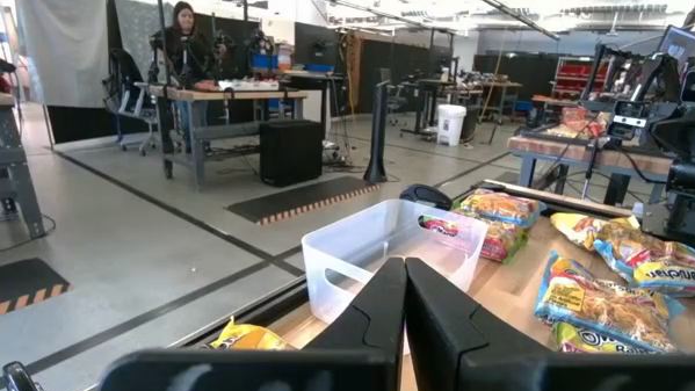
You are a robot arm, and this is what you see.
[request] Give the up/down error between the gripper's forward axis and the blue-edged packet at column 624, row 312, measured in the wrist camera view.
A: down: 15.9 cm
B: up: 15.9 cm
[reply] A: down: 15.9 cm
[request] How much more forward travel do the fingers need to be level with the blue-edged packet at column 624, row 312?
A: 20.8 cm
B: 33.4 cm
[reply] A: 20.8 cm
[request] teleop check: sideways distance from claw to the white bin at column 349, row 247?
A: left: 4.0 cm
B: right: 4.0 cm
[reply] A: left: 4.0 cm
[request] Checking alignment with the yellow Maruchan packet at column 244, row 335: does the arm go left or right?
A: right
B: left
[reply] B: left
[request] Please report the left/right offset of the blue-edged packet at column 624, row 312 from the gripper.
A: right: 23.1 cm
B: left: 23.1 cm
[reply] A: right: 23.1 cm
[request] Which way, up or down in its own camera frame, should the end effector shift to point directly at the yellow Maruchan packet at column 244, row 335?
A: down
B: up
[reply] A: down
[request] Along the gripper's pointing direction, how far is the fingertip plane from the white bin at column 349, row 247?
A: 31.9 cm
B: 69.7 cm
C: 6.7 cm
D: 14.6 cm
[reply] A: 31.9 cm
[request] How far ahead of your fingertips is the yellow Maruchan packet at column 244, row 335, counting only the way the gripper faces?
A: 14.8 cm
B: 32.3 cm
C: 70.4 cm
[reply] A: 14.8 cm
